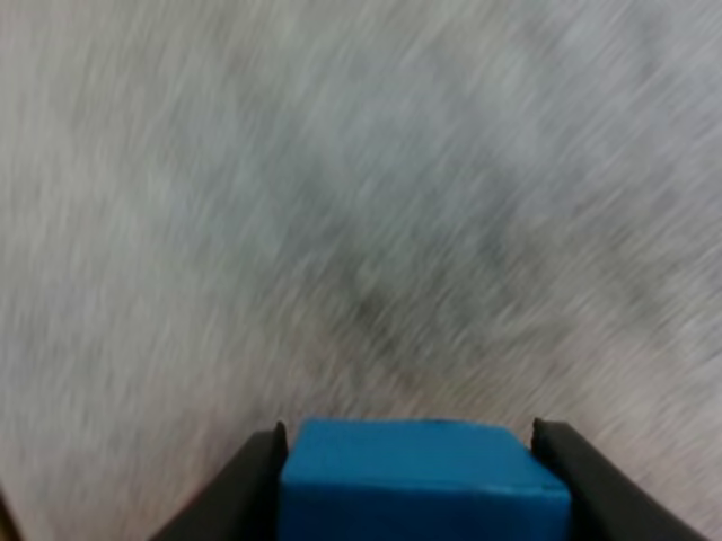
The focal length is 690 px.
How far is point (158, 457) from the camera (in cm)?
18.9
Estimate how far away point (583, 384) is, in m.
0.199
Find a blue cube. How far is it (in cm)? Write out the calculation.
Pixel: (359, 479)
Opposite edges: (281, 480), (558, 480)
Size in the image = 558 − 281 = 277 px
True size ≈ 3.6 cm
Depth = focal length × true size ÷ size in the image = 690 × 3.6 ÷ 277 = 9.0 cm
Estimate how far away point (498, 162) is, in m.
0.200
